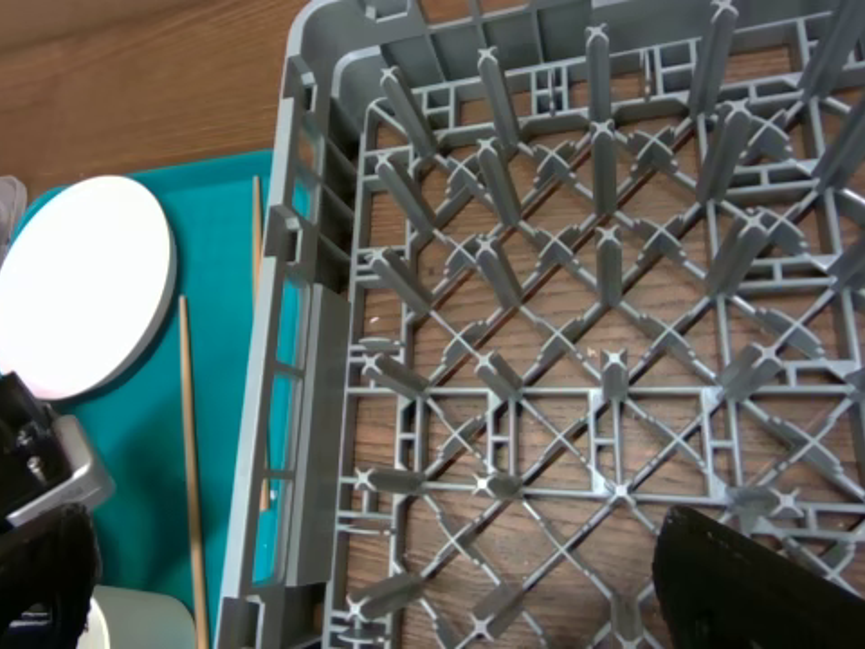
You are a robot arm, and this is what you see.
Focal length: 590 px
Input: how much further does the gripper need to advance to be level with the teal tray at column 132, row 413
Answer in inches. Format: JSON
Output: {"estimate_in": 11.3}
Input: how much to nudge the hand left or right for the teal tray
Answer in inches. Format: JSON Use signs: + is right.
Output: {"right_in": -7.0}
